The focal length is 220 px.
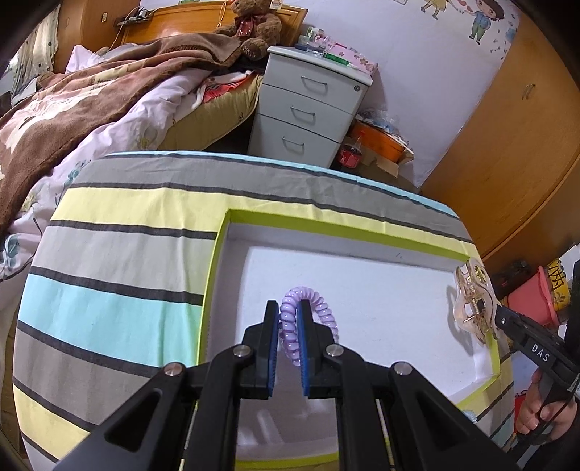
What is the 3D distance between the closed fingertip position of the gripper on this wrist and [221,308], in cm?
4.1

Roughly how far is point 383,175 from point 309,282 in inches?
42.97

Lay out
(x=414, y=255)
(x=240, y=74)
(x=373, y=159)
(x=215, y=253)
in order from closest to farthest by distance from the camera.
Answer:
(x=215, y=253), (x=414, y=255), (x=240, y=74), (x=373, y=159)

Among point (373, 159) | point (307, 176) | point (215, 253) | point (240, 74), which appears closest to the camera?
point (215, 253)

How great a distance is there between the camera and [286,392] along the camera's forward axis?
0.12m

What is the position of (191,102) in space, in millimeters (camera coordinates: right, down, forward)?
(-281, -433, 508)

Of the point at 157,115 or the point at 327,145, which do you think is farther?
the point at 327,145

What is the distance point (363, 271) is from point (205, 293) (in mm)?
132

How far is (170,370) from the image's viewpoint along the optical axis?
6.1cm

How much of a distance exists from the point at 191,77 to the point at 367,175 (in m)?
0.94

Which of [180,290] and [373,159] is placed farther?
[373,159]

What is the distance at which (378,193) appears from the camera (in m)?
0.26

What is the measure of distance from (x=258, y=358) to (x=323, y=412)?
8.1 centimetres

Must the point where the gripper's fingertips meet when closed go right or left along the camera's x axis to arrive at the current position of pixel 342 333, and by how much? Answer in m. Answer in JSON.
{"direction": "right", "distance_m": 0.040}

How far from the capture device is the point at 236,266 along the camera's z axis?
0.15 m

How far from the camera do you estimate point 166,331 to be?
0.12 meters

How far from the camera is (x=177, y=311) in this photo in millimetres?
127

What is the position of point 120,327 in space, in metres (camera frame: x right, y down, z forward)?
(-0.108, 0.051, 0.108)

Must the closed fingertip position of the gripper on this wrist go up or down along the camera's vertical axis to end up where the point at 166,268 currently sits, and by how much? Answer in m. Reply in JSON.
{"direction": "up", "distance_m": 0.021}

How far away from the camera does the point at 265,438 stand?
3.76 inches

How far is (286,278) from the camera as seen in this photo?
0.527ft

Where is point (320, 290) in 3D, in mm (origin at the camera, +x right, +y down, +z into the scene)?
(25, 30, 162)

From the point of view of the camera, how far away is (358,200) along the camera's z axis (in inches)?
9.51

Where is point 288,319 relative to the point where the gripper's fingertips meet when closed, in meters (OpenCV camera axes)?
(0.001, 0.006, -0.006)

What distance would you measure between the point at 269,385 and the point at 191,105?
2.285 feet

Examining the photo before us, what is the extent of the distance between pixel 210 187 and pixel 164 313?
120 millimetres

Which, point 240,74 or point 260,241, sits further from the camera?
point 240,74
